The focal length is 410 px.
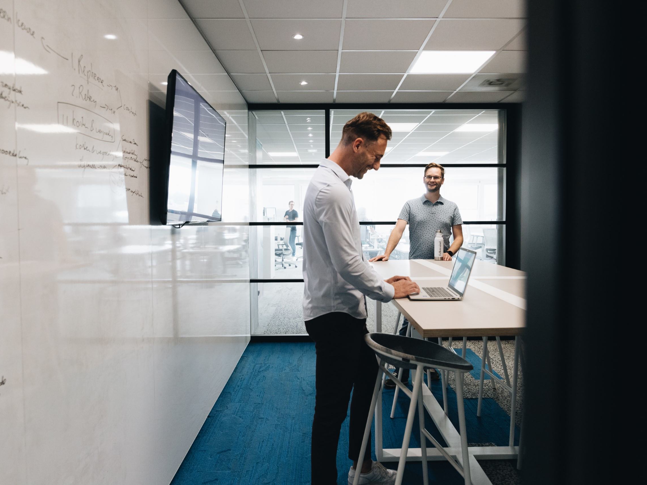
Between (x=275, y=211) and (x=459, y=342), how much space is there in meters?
2.46

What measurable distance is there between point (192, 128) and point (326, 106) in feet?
8.48

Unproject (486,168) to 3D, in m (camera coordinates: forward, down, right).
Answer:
(4.67, -0.82, 1.82)

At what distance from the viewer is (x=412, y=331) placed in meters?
3.17

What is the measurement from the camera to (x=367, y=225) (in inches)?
182

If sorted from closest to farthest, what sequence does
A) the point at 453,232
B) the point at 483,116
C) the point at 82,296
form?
the point at 82,296
the point at 453,232
the point at 483,116

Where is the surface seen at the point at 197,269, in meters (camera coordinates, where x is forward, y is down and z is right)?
(2.55, 0.17, -0.79)

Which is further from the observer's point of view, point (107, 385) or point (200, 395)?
point (200, 395)

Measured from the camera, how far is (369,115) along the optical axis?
6.12 feet

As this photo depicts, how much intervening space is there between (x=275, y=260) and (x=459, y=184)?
7.24ft

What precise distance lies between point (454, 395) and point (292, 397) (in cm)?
121

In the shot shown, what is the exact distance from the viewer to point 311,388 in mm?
3221

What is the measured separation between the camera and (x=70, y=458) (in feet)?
3.95

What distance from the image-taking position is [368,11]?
2.55m

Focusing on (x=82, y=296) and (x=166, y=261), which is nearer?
(x=82, y=296)

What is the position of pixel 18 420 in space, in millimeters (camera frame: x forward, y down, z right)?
(991, 442, -755)

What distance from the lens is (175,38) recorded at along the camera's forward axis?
7.36 feet

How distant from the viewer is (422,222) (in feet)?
12.2

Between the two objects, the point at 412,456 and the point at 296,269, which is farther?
the point at 296,269

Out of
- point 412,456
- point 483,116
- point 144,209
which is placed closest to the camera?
point 144,209

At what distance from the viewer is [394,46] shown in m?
3.05

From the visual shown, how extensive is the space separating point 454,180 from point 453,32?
2002mm

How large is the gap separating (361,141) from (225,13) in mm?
1437
